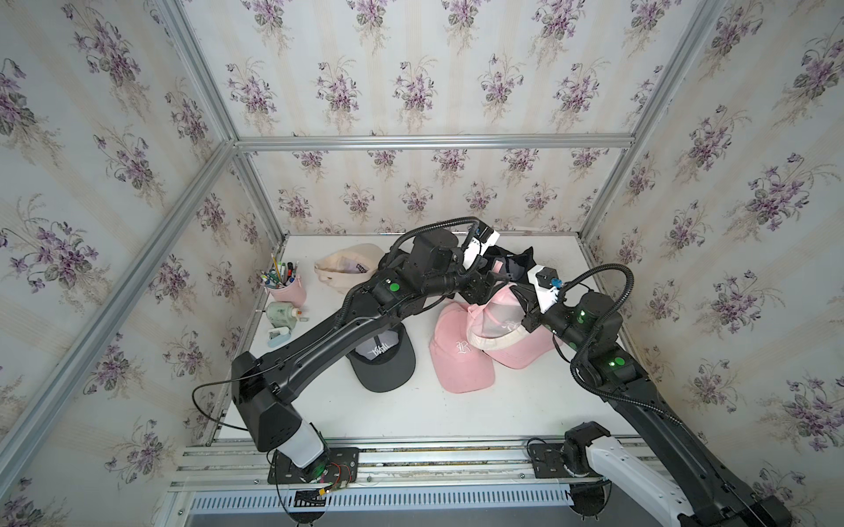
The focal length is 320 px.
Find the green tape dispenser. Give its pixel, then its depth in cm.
(281, 315), 92.5 cm
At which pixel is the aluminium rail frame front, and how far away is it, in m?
(447, 475), 0.741 m
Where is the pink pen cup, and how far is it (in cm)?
(281, 281), 99.0 cm
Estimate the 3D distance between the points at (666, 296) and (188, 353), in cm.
127.2
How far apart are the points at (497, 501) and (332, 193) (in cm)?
102.1
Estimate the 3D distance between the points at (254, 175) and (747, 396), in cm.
141.2
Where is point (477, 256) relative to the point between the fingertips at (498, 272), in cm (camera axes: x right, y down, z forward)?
-4.5, -3.4, 0.1
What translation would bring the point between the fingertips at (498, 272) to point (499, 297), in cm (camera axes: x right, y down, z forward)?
1.9, 5.8, 7.8
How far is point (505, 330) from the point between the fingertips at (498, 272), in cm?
20.5
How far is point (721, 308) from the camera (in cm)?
73.6
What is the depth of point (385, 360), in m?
0.91
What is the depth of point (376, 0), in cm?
74.5
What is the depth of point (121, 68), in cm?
62.5
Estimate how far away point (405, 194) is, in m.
1.16
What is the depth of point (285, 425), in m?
0.44
